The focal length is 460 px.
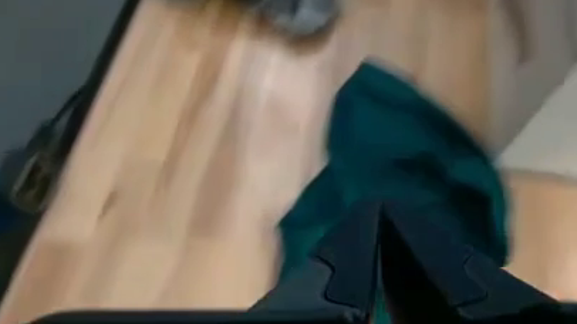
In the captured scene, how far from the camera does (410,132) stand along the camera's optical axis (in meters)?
0.464

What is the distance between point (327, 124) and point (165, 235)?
0.663 ft

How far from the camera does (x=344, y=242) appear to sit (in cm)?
7.8

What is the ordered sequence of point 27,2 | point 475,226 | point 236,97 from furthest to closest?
point 27,2 > point 236,97 > point 475,226

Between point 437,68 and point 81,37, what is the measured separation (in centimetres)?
130.2

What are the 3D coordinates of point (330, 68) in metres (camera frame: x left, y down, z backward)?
(-0.051, -0.112, -0.545)

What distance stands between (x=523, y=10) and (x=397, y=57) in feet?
0.508

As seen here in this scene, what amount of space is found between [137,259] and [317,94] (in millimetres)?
255

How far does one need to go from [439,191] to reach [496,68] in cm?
18.7

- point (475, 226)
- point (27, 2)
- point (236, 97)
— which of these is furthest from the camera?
point (27, 2)

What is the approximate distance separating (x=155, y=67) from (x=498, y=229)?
411 millimetres

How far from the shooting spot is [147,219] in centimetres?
47.4

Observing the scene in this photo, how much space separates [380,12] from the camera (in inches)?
22.94

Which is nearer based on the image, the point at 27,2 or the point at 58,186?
the point at 58,186

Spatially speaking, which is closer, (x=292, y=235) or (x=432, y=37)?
(x=292, y=235)

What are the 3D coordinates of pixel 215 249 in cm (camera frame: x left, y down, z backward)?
(6.9, 8.4, -46.0)

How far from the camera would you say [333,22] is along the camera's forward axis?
57.4 centimetres

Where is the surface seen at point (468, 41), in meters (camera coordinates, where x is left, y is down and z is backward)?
(-0.229, -0.153, -0.559)

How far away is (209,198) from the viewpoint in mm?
481

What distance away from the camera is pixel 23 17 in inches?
60.73

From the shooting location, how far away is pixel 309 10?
544 mm

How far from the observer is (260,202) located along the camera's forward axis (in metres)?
0.477

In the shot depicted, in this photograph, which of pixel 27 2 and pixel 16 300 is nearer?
pixel 16 300
